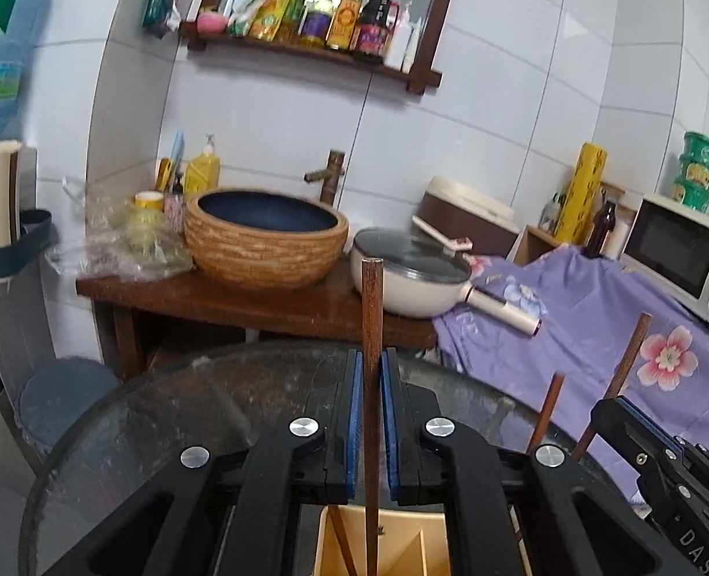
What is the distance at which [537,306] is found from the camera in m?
0.737

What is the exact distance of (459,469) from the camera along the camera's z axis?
0.066 m

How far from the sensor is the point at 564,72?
0.938 m

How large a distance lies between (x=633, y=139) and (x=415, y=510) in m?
1.287

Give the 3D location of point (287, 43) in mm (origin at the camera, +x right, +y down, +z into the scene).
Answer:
(-184, -627, 747)

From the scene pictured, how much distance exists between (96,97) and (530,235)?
4.505 feet

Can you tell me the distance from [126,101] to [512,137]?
1.157m

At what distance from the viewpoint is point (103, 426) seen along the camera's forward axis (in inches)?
13.23

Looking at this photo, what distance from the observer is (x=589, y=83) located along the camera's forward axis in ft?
3.152

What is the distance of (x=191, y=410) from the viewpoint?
1.371 ft

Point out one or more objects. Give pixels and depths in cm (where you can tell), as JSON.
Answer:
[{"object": "dark wooden chopstick", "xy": [373, 318], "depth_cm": 11.9}, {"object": "woven basin", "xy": [264, 242], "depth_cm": 63.9}, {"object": "white pan", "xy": [415, 283], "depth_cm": 70.5}, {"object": "microwave", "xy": [693, 253]}]

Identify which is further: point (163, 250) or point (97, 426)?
point (163, 250)

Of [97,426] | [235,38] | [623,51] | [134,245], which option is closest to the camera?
[97,426]

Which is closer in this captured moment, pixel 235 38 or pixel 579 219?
pixel 235 38

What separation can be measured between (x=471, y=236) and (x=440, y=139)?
0.350 m

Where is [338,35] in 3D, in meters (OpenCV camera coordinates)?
(-0.052, -0.663, 0.763)

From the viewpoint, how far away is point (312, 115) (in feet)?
3.069

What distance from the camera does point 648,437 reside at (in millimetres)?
102
